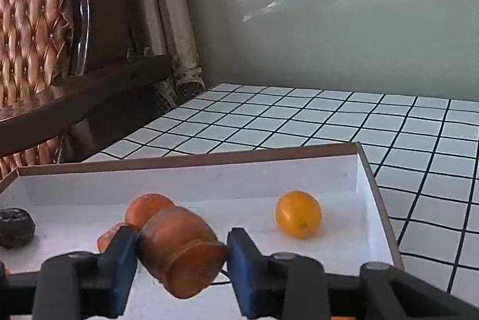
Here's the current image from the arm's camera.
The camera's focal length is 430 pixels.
Hey, how wide's the orange at (299,214) (cm)? No need to be exact. Leave out the unit. 3
